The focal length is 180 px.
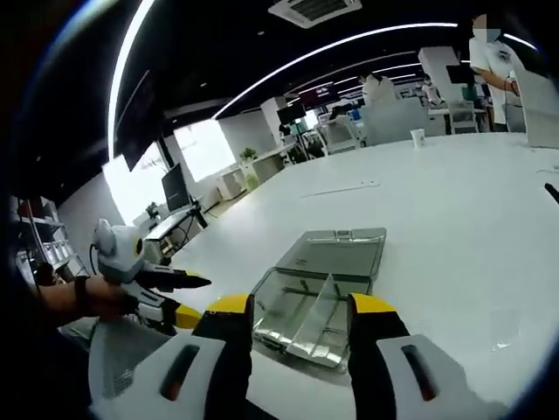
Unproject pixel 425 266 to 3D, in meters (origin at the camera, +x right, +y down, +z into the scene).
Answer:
(0.193, 0.080, 0.211)

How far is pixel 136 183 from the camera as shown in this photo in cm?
305.3

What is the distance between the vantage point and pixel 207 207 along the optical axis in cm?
459.6

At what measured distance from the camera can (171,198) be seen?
90.9 cm

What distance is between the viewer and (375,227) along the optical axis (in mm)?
348

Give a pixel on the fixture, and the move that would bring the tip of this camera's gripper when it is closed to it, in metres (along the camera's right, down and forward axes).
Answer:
(281, 308), offset (-0.030, 0.095, 0.132)

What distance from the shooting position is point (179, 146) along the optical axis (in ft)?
13.358

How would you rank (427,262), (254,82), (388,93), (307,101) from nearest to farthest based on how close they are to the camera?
1. (427,262)
2. (388,93)
3. (307,101)
4. (254,82)

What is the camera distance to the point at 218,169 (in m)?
4.928

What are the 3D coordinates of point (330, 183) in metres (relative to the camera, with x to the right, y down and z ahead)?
(0.139, -0.109, 0.683)

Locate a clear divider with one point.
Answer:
[320, 301]

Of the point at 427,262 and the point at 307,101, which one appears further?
the point at 307,101

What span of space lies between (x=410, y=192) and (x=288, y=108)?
3984 millimetres

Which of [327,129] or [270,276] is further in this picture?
[327,129]

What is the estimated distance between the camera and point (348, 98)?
497.0 centimetres

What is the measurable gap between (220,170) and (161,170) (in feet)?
5.928

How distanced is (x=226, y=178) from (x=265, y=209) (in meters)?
4.205

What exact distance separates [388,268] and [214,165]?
536.4 cm

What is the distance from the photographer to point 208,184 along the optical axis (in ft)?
15.245
